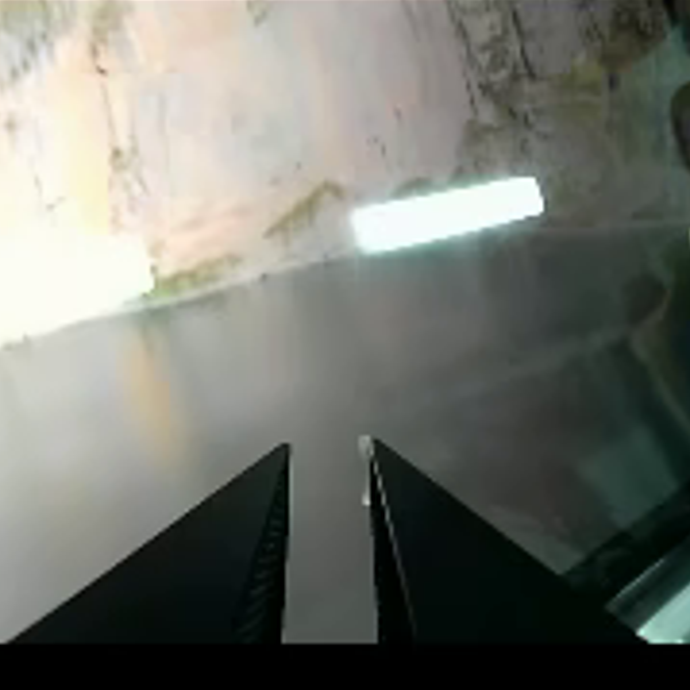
1. How far off is the spot at pixel (645,391) from whoever took this picture?
1) 52.7 cm
2) 83.3 cm
2)
2. How far off is the spot at pixel (572,545) from whoever took this picture?
1) 143.7 cm
2) 36.3 cm
3) 285.9 cm
4) 72.3 cm
4)
3. How far off is the spot at pixel (210,487) from whoever took this picture?
1) 24.9 cm
2) 51.2 cm
2)
4. How far off is the spot at pixel (429,175) from whoever took this picture?
1) 607.4 cm
2) 141.8 cm
3) 293.5 cm
4) 68.5 cm
4)
5. How far off is the spot at pixel (487,94) from whoever took this picture?
1) 75.2 cm
2) 106.0 cm
1)
6. How far off is the spot at pixel (614,202) from whoever took this picture?
1) 85.4 cm
2) 234.7 cm
3) 141.6 cm
4) 51.5 cm
1)
7. how far away is the spot at pixel (240,287) from the camera in this shot
1) 55.0 cm
2) 80.0 cm
1)
8. What's the distance between the spot at pixel (645,391) and the spot at pixel (614,202)?
1) 32.3 cm
2) 9.5 cm
3) 17.5 cm
4) 59.5 cm
3)
